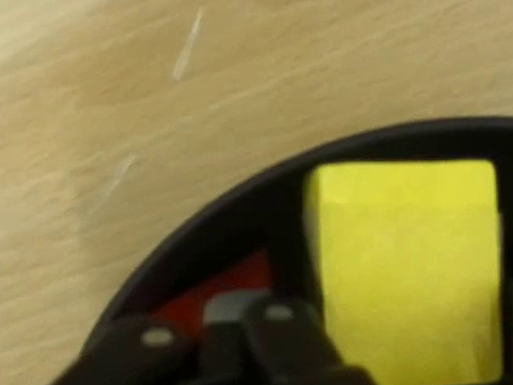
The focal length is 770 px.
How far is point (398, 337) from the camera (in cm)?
14.7
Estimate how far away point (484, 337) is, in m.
0.148
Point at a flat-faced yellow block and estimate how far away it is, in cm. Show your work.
Position in the image: (411, 276)
Endpoints: (317, 280), (501, 273)
Span in pixels = √((501 - 317)² + (280 - 273)²) = 184 px
Actual span ≈ 3.6 cm
Depth = focal length · actual span / span in pixels = 770 · 3.6 / 184 = 15.1 cm
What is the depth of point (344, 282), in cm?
14.6
